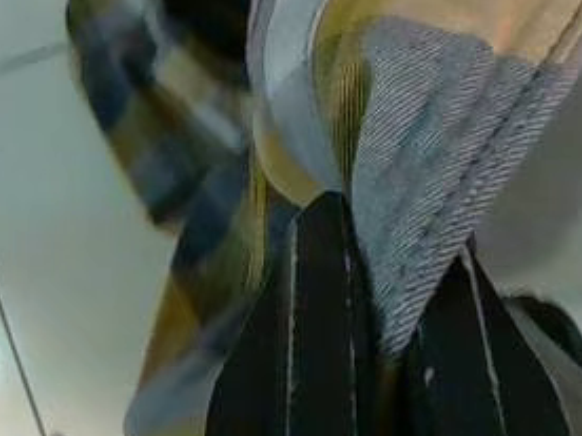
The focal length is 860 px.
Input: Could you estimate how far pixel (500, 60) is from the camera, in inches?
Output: 3.0
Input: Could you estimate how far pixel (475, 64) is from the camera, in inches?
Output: 3.1
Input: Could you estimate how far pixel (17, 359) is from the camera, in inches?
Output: 27.1
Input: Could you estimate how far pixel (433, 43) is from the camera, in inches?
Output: 3.3
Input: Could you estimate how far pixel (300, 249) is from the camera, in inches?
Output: 3.2
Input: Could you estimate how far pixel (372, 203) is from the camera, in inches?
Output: 3.2
